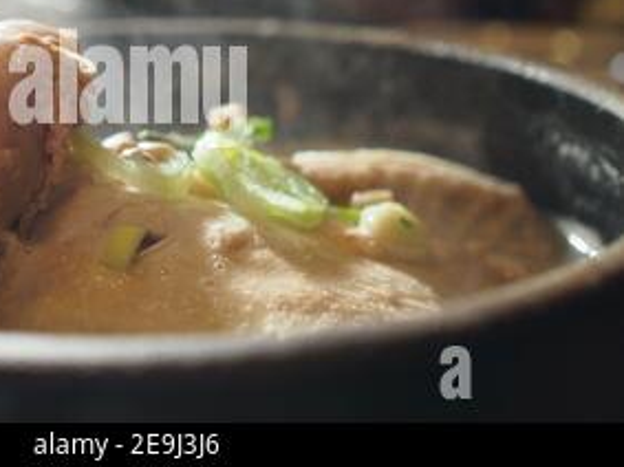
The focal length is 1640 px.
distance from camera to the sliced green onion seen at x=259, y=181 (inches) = 10.6
